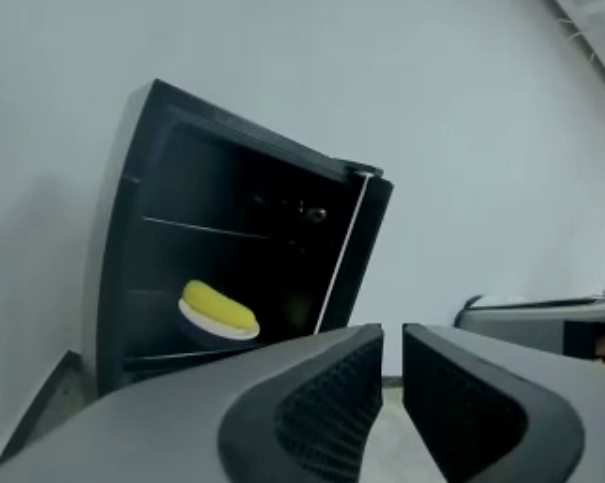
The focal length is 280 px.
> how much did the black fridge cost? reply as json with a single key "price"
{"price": "can't tell from the photo"}
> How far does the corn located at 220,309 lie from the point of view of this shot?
approx. 619 mm
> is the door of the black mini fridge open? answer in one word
yes
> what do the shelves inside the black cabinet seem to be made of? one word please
glass
